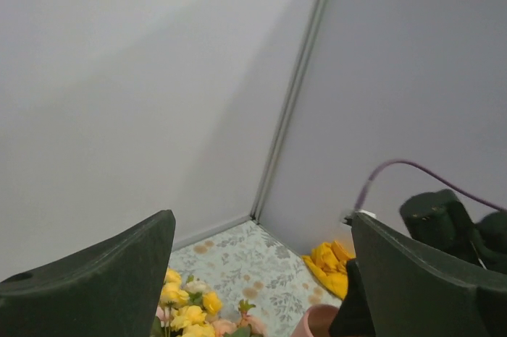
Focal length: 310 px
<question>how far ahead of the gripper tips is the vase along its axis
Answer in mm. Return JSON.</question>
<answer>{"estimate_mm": 61}</answer>
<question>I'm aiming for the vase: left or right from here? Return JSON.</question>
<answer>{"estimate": "right"}</answer>
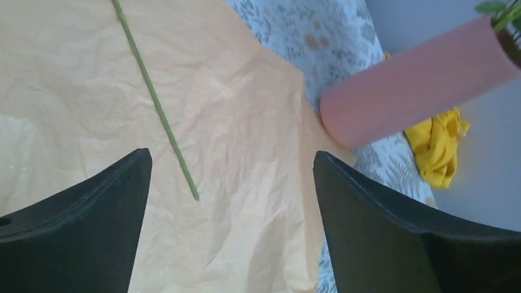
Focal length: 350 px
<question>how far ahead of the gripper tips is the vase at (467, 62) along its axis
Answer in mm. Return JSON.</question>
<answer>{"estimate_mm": 242}</answer>
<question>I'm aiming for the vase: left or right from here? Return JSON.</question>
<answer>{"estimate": "right"}</answer>
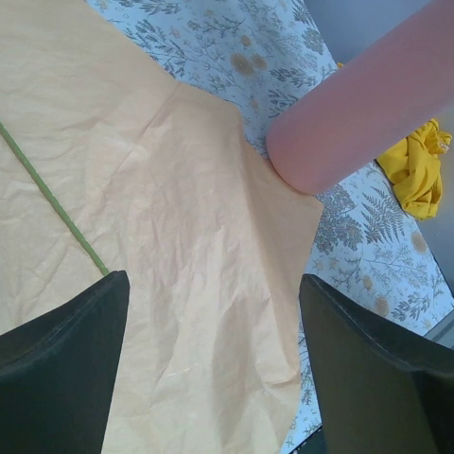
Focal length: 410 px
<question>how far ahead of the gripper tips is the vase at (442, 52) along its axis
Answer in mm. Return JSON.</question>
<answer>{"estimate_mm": 287}</answer>
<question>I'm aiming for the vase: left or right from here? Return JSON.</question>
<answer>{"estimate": "right"}</answer>
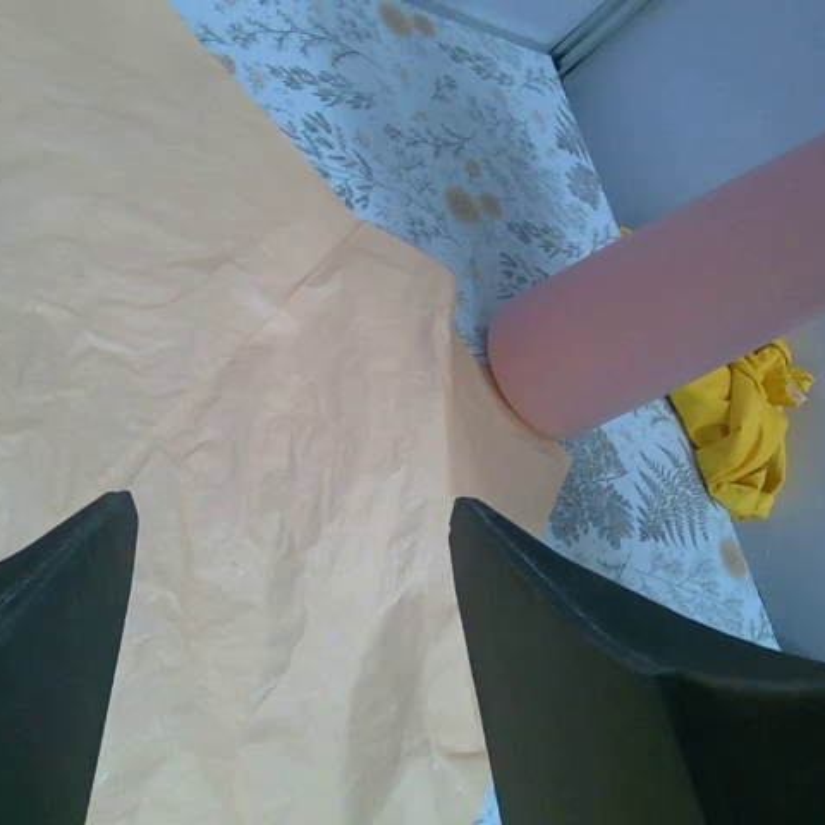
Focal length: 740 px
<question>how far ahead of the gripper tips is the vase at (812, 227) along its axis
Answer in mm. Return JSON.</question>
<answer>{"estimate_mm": 262}</answer>
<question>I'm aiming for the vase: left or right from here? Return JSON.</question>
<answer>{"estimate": "right"}</answer>
